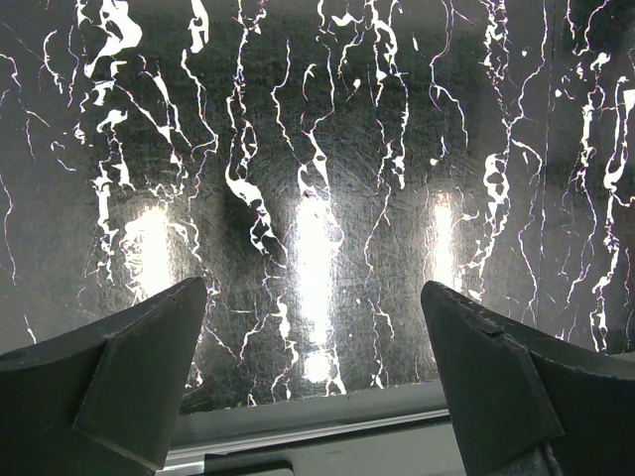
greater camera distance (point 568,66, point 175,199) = point 568,66
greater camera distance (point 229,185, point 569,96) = point 569,96
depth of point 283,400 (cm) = 32
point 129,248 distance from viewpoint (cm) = 28
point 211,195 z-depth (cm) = 29
